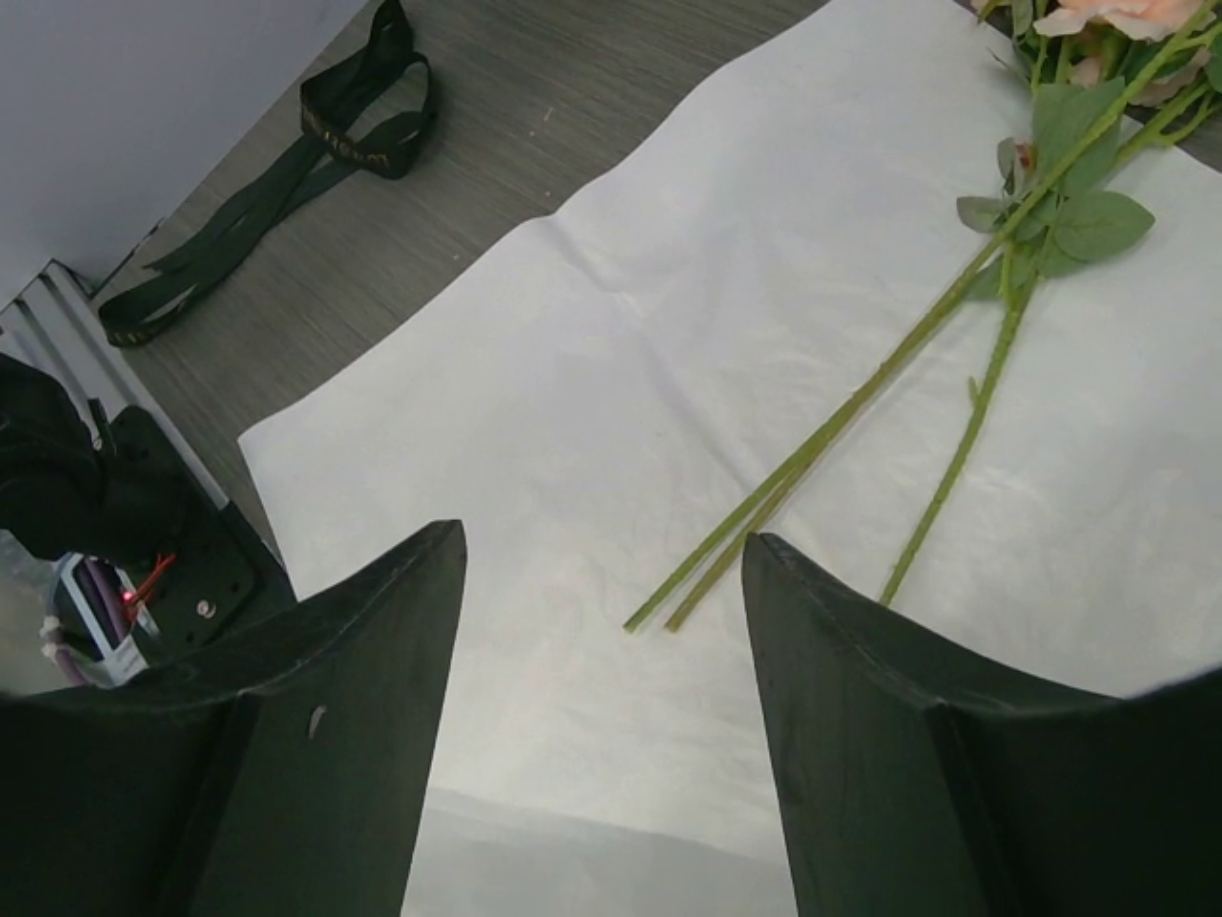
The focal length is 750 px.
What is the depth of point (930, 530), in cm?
34.0
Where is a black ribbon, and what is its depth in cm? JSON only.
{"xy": [346, 86], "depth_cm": 57.3}
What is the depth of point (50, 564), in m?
0.522
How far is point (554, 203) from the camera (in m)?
0.479
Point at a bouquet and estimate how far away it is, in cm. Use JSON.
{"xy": [1096, 62], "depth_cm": 36.3}
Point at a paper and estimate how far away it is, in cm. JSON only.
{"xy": [631, 362], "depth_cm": 42.0}
